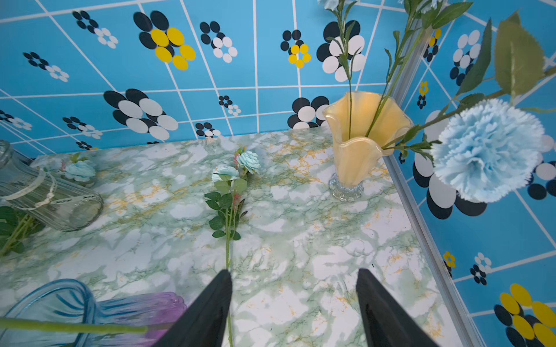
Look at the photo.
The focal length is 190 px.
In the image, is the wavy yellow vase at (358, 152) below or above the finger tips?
The wavy yellow vase at (358, 152) appears above the finger tips in the image.

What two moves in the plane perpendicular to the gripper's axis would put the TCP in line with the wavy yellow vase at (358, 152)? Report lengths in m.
Move the gripper 0.117 meters to the right and 0.038 meters down.

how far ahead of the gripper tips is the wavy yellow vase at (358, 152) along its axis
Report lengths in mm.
253 millimeters from the fingertips.

